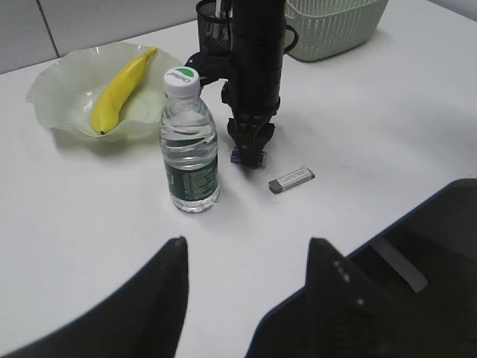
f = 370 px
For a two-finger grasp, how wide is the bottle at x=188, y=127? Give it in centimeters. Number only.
5.5
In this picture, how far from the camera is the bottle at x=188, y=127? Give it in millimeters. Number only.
344
